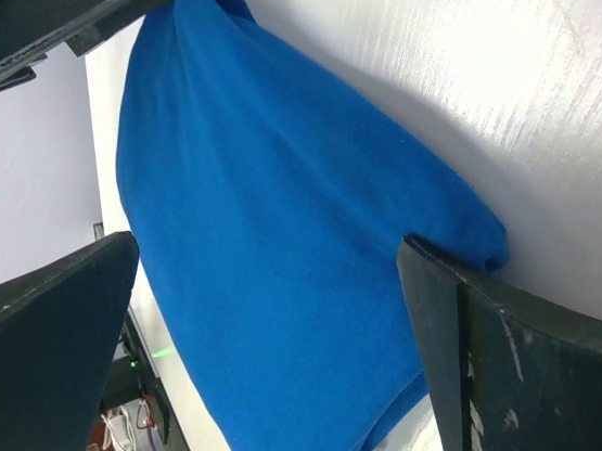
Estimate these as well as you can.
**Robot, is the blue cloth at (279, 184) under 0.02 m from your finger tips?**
no

